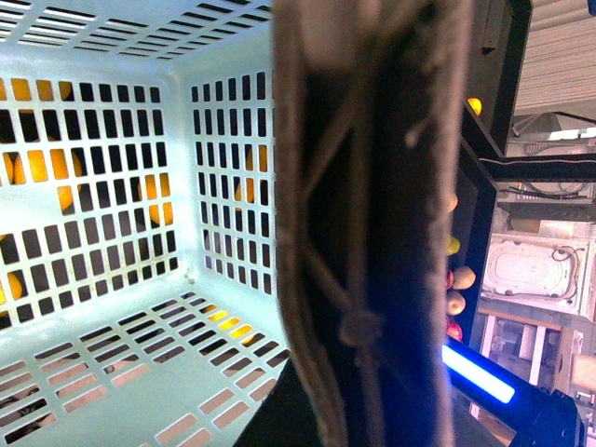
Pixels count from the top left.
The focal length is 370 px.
which one closer to camera, the spot at x=196, y=200 or the spot at x=90, y=372? spot at x=90, y=372
I want to know how far the spot at x=39, y=246 is from the camera. Give it in millimetres. A rough figure will do. Number only. 260
Where along the depth axis is the spot at x=137, y=123, counting from the camera? Give it in millimetres. A rough figure will do. Number only. 290
Work out how far the spot at x=105, y=182 is from the camera's viewpoint. Give it in millimetres. A rough figure will do. Number only. 282
Where along the depth axis is the spot at x=59, y=304, counting from the camera? Give it in millimetres. A rough figure will do. Number only. 278
What's the distance from my viewpoint to the spot at x=65, y=124? Give it in millimetres. A rough figure will do. Number only. 252
